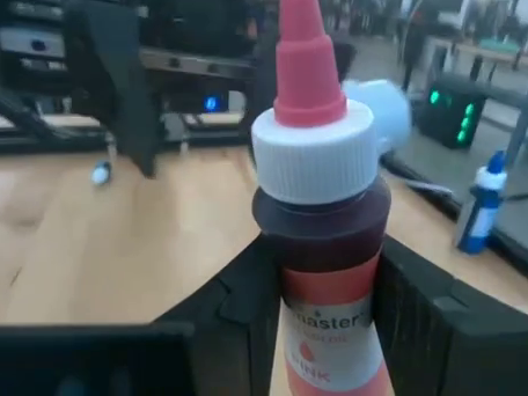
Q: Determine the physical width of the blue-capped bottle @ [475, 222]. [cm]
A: That'd be about 3 centimetres.
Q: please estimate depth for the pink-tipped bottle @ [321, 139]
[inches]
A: Roughly 3 inches.
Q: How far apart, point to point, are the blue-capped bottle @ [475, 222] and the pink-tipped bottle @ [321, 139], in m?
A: Just about 0.39 metres.
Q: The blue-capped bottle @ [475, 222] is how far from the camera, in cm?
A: Depth: 41 centimetres.
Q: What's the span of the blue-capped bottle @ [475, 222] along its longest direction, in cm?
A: Approximately 12 centimetres.
